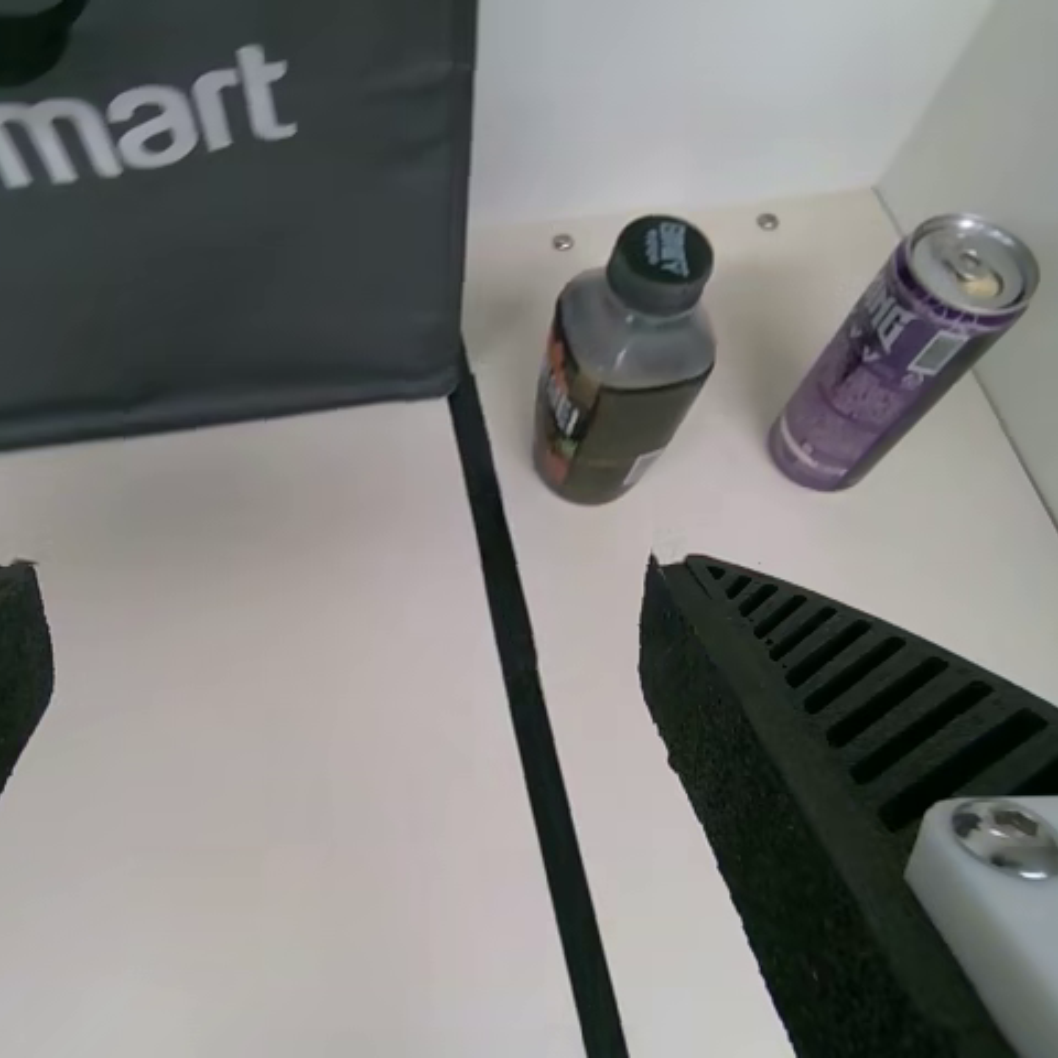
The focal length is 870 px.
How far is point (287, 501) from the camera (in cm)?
47.6
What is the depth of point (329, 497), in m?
0.478
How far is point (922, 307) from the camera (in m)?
0.356
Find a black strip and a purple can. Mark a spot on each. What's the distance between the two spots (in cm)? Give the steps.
Black strip: at (594, 997), depth ≈ 37.1 cm
Purple can: at (957, 285), depth ≈ 35.5 cm
Gap in the image plane ≈ 33.7 cm
Depth gap = 37.1 − 35.5 = 1.6 cm
Straight-line distance = √(gap in the image plane² + depth gap²) = √(33.7² + 1.6²) = 33.7 cm
